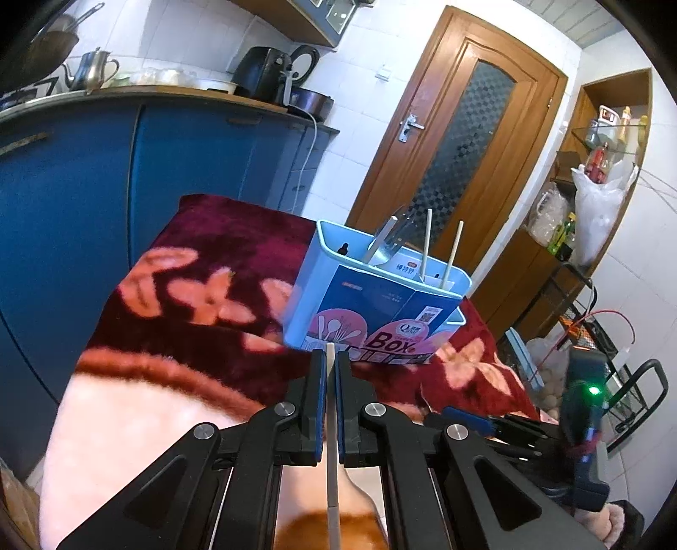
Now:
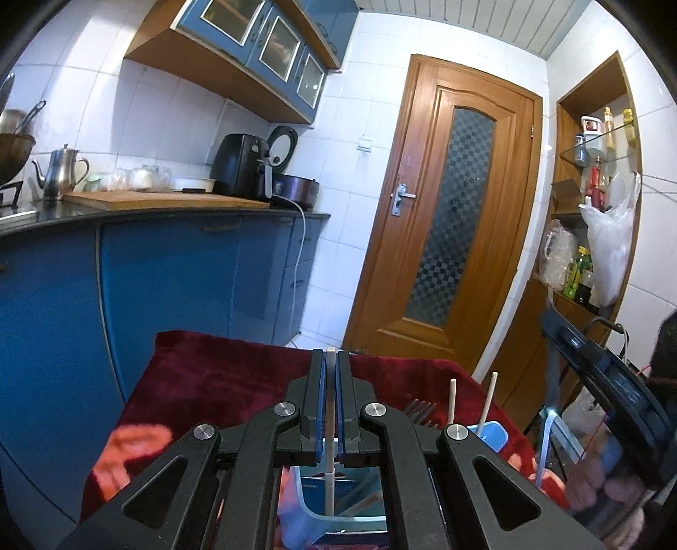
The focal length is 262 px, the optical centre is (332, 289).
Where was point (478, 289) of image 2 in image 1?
[468, 224]
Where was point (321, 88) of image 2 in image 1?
[350, 17]
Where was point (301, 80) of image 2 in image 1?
[332, 7]
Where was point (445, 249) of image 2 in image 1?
[443, 181]
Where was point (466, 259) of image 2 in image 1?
[461, 195]
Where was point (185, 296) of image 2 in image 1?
[202, 178]
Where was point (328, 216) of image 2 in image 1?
[337, 132]
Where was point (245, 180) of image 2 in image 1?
[265, 88]
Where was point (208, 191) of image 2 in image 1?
[231, 92]
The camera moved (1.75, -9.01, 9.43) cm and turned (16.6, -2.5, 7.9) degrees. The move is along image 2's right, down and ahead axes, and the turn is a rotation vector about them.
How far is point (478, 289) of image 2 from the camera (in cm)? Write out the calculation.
Match in image 1: (468, 224)
Lens distortion: too large to triangulate
Depth ≈ 130.9 cm
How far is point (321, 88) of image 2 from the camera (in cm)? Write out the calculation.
Match in image 1: (350, 17)
Lens distortion: too large to triangulate
Depth ≈ 123.3 cm
